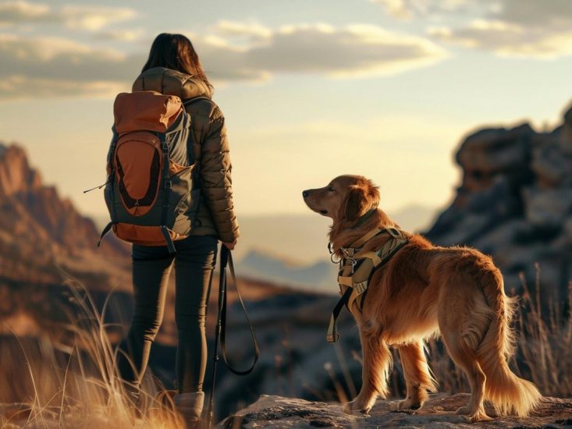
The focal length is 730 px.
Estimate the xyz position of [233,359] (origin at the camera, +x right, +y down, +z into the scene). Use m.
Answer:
(-1.48, 4.09, 20.73)

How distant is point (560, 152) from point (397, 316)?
57.7 feet

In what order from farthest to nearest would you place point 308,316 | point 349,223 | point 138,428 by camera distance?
point 308,316
point 349,223
point 138,428

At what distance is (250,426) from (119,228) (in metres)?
1.59

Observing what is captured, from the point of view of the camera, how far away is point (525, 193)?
69.2 feet

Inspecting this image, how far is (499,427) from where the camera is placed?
453 cm

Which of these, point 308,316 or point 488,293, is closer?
point 488,293

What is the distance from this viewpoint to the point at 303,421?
4675 mm

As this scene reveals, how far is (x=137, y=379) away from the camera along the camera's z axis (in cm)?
508

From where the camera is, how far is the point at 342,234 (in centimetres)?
542

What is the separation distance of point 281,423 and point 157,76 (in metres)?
2.46

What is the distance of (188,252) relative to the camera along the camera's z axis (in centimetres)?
511

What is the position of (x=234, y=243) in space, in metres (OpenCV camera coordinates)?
(-0.37, 0.21, 5.27)

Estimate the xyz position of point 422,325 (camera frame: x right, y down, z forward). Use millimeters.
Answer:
(912, 742, 4889)

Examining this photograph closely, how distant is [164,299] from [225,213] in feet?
2.59

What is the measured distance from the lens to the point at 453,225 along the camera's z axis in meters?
22.4

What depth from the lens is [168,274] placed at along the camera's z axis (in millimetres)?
5220

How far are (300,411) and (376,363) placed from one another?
63 centimetres

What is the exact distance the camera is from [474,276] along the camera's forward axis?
4.65 meters

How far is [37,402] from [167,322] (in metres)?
32.6

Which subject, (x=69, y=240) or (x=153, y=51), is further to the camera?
(x=69, y=240)

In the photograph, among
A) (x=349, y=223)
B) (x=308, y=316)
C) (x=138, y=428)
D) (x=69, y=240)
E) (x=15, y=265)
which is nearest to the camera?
(x=138, y=428)

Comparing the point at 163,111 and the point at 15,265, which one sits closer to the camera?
the point at 163,111
